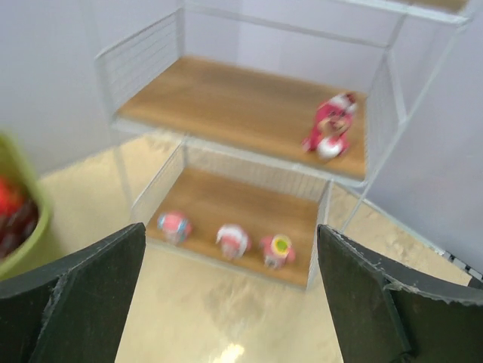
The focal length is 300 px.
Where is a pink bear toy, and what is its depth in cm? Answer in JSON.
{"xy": [279, 251], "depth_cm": 44.6}
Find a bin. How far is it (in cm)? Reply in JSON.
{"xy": [41, 249], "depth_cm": 32.0}
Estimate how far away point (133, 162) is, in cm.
64.0
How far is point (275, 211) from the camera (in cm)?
57.2
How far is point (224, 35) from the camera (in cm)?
71.6
